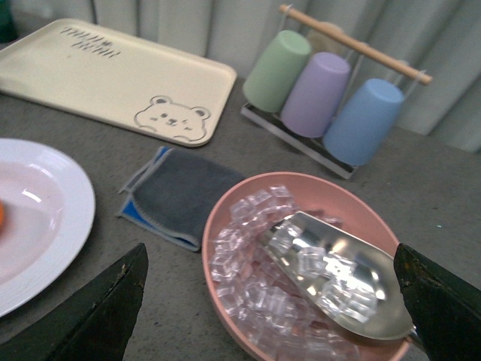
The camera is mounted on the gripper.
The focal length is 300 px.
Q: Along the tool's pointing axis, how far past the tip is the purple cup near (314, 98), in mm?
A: 349 mm
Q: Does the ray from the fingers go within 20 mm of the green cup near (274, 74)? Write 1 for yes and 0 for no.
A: 0
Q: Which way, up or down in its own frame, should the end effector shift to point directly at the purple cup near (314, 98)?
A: down
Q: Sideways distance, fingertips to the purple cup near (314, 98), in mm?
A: right 94 mm
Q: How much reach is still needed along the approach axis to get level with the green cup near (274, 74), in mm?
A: 387 mm
